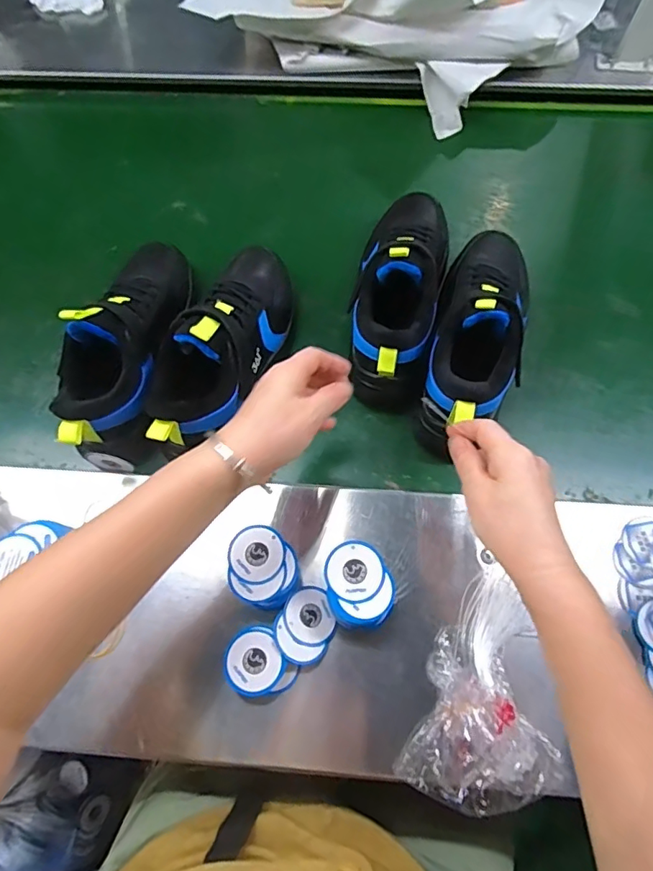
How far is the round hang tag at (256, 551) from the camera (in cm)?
43.1
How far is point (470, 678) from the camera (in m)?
0.401
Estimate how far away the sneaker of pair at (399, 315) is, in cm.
53.1
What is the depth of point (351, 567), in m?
0.415
